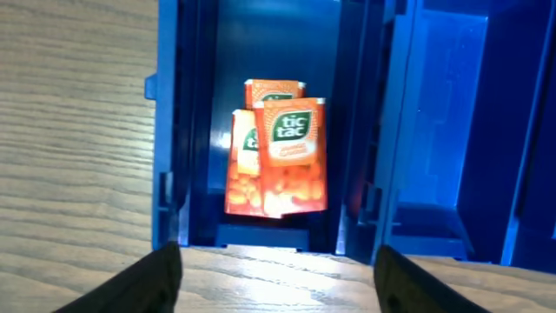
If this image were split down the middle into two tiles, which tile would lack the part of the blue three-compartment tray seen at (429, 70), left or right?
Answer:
Left.
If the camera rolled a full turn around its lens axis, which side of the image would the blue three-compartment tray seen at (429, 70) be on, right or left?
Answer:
Right.
